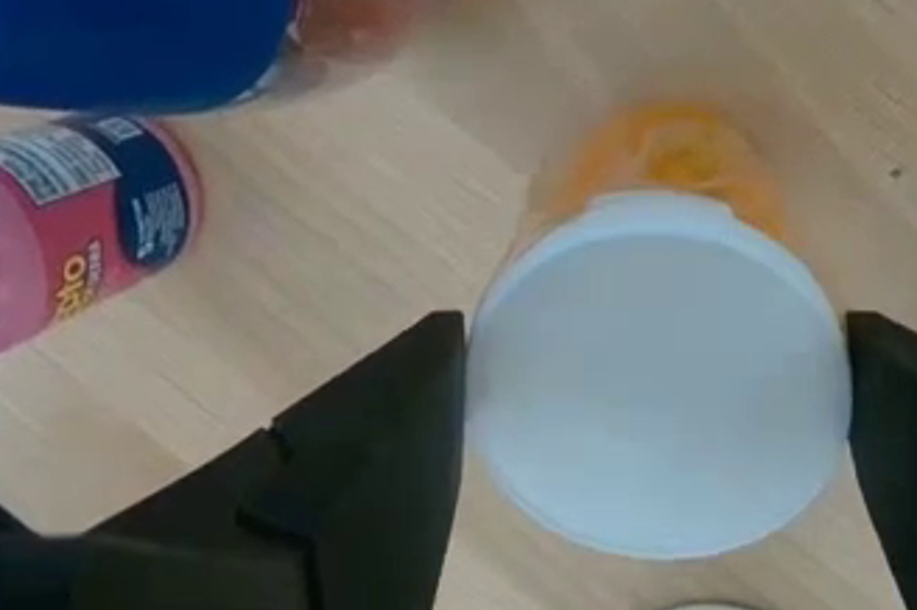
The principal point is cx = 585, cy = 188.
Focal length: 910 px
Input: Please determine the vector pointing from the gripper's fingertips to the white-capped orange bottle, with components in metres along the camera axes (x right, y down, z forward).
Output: (0.003, -0.025, 0.042)
